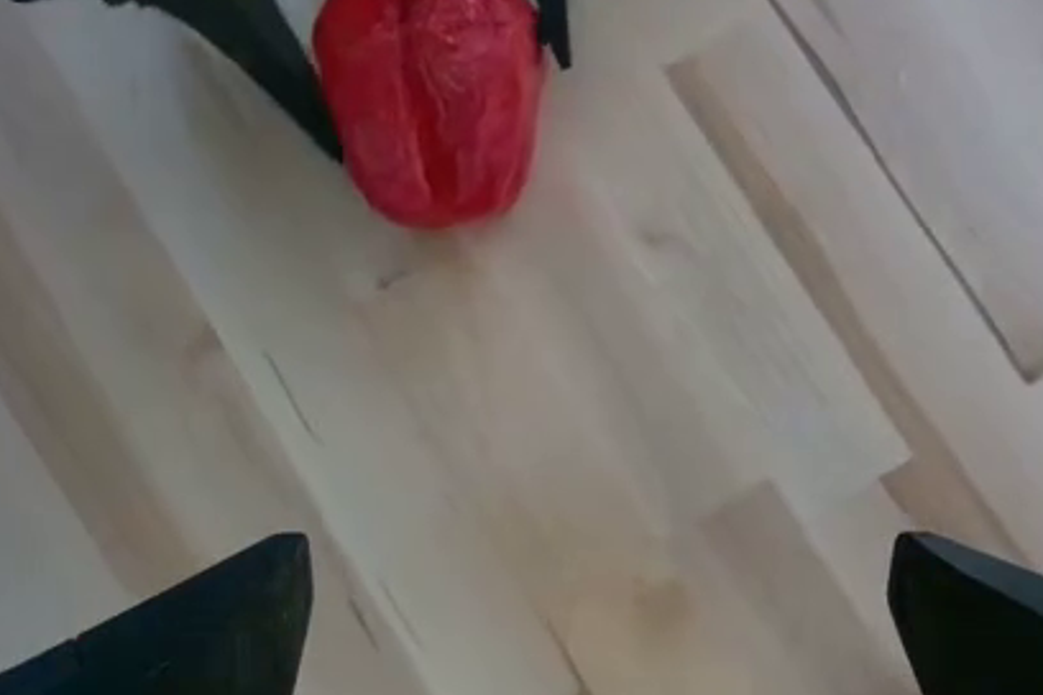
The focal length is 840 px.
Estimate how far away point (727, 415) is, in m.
0.278
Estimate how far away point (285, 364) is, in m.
0.286
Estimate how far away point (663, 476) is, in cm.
27.8
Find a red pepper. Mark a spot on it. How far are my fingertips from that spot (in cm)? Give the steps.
Where the fingertips would meet: pixel (623, 587), depth ≈ 10.9 cm
Red pepper: pixel (425, 44), depth ≈ 22.9 cm
Forward = object depth - fingertip depth = 22.9 - 10.9 = 12.0 cm
Right of the fingertips ≈ -4.3 cm
Down from the fingertips ≈ -12.9 cm
Total distance = √(forward² + right² + down²) = √(12.0² + (-4.3)² + (-12.9)²) = 18.1 cm
